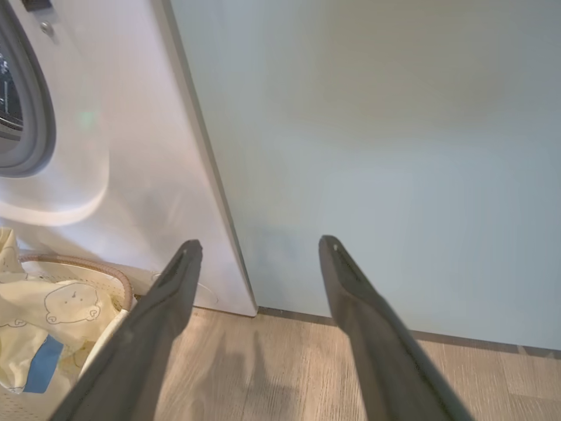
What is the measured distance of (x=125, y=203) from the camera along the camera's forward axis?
0.300 meters

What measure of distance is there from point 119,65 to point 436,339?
0.551m

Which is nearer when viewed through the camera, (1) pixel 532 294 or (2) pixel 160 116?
(2) pixel 160 116

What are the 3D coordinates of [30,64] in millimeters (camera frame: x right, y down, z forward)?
(-209, -123, 216)

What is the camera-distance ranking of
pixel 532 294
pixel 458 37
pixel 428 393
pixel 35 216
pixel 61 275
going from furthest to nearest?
pixel 61 275
pixel 35 216
pixel 532 294
pixel 458 37
pixel 428 393

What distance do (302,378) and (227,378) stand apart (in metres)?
0.118

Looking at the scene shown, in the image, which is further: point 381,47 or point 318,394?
point 318,394

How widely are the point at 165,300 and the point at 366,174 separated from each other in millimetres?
180

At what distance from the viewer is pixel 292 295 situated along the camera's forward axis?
386 mm

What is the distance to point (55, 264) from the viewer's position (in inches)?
17.57

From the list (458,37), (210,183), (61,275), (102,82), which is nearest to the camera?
(458,37)

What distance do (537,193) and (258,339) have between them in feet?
1.386

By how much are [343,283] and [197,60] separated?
0.164 metres

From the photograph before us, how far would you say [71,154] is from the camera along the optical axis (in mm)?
288

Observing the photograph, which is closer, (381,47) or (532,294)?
(381,47)

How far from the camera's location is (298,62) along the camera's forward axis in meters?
0.166

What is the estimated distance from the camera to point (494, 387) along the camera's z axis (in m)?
0.423

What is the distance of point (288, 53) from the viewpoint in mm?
163

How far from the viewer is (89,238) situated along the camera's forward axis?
1.248ft

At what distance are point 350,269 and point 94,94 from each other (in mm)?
251

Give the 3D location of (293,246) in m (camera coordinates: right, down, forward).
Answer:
(0.014, 0.039, 0.302)

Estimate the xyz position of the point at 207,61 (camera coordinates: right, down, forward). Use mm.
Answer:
(-45, -93, 174)

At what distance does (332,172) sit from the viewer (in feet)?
0.727
